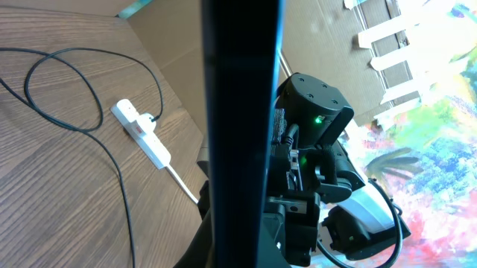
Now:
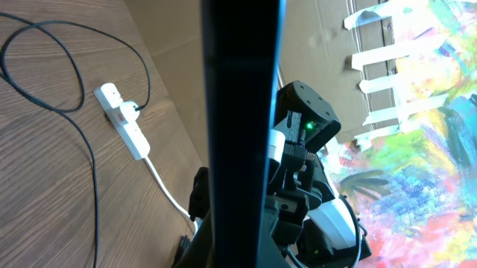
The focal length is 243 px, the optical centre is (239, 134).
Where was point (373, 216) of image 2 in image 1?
[408, 196]
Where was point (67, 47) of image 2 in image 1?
[81, 71]
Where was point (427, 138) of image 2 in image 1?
[454, 107]
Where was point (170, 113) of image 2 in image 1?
[185, 121]
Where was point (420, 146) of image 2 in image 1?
[448, 116]
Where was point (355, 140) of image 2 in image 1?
[376, 120]
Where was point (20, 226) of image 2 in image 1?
[62, 239]
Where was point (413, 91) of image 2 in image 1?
[429, 60]
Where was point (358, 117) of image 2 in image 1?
[374, 97]
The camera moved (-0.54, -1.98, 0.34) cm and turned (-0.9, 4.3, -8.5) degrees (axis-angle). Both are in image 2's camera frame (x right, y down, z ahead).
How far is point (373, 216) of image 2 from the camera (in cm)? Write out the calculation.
In image 1: (408, 196)
Lens distortion: small
Corrected for the turn = (408, 196) rotated by (0.9, -4.3, 8.5) degrees = (372, 211)
Shift in y = 211 - 216 = -5 px, too small to triangulate
Depth ~ 118.9 cm
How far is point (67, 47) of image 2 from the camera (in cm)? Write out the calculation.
In image 1: (81, 71)
Lens distortion: small
Corrected for the turn = (81, 71) rotated by (0.9, -4.3, 8.5) degrees = (65, 38)
Shift in y = 38 - 47 = -9 px, too small to triangulate
Depth ~ 53.4 cm
